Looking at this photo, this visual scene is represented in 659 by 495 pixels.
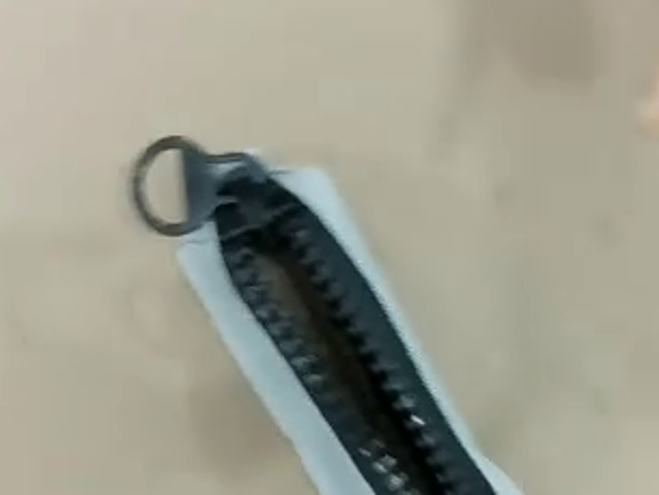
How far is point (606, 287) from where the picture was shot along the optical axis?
0.391 metres

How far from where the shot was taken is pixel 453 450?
27.4cm

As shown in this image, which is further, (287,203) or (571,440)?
(571,440)

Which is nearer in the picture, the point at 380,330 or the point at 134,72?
the point at 380,330

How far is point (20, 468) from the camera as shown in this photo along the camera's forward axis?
1.162 feet

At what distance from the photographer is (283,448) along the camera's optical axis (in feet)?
1.206

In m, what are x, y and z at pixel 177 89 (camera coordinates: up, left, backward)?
(0.080, 0.076, -0.382)

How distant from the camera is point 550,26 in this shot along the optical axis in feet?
1.328

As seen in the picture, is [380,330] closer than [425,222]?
Yes

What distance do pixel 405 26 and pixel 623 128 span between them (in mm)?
130

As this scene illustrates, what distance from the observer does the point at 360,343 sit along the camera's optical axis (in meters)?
0.277

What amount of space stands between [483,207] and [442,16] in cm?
10.4

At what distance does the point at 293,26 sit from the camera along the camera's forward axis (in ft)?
1.284

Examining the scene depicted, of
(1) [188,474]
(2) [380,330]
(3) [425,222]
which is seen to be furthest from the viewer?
(3) [425,222]

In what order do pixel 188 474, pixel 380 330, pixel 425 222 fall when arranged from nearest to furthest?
pixel 380 330
pixel 188 474
pixel 425 222

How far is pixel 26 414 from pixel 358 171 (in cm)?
20.4

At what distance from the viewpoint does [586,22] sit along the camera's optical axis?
40.7cm

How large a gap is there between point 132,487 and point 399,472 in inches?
5.91

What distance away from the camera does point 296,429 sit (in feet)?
1.189

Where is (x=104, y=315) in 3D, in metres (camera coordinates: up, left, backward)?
(-0.032, 0.109, -0.367)

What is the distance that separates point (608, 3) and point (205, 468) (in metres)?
0.332

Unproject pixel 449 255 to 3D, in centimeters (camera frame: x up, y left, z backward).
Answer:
(-0.3, -6.0, -38.5)

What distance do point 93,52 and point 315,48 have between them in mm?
114
